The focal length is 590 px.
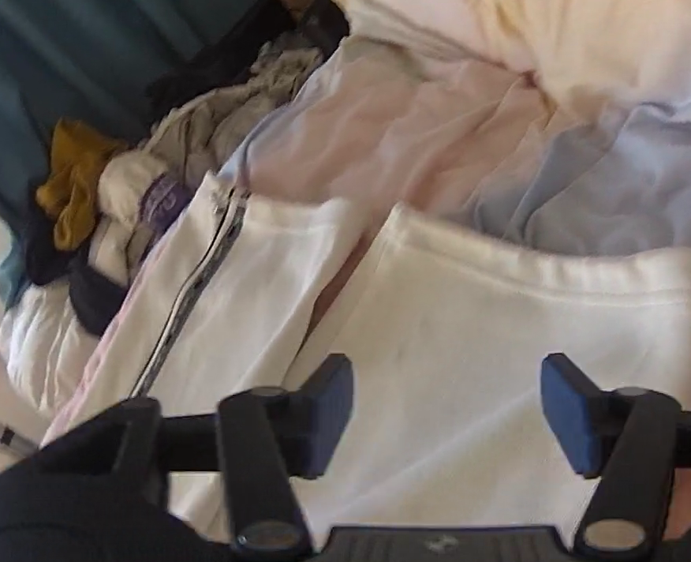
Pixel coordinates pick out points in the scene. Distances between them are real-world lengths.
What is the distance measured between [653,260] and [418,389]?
0.145 meters

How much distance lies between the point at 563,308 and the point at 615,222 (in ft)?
0.203

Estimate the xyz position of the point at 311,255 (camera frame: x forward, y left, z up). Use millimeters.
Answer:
(405, 24, 17)

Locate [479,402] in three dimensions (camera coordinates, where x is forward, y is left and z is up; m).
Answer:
(0.282, -0.065, -0.061)

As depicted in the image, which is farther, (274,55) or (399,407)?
(274,55)

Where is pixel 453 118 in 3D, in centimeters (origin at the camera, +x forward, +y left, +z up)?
(45.1, -8.4, 13.0)

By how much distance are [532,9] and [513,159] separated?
117mm

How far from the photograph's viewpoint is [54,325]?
1.133 metres

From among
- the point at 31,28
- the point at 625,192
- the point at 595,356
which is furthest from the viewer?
the point at 31,28

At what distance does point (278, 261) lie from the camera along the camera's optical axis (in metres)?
0.449

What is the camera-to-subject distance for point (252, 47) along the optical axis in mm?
1545

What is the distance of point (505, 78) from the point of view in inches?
17.92

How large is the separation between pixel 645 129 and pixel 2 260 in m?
1.642

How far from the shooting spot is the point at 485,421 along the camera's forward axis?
26.7 centimetres

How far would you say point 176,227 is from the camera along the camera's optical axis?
572mm

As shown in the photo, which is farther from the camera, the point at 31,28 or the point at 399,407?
the point at 31,28

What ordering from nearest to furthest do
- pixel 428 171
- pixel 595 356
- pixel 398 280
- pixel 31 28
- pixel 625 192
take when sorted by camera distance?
pixel 595 356 < pixel 625 192 < pixel 398 280 < pixel 428 171 < pixel 31 28

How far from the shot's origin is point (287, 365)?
0.375 meters

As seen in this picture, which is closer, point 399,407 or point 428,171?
point 399,407

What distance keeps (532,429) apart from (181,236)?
410 mm

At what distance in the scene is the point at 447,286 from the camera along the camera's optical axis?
0.333 m

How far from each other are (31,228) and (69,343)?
338mm

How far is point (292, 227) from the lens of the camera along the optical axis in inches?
17.83
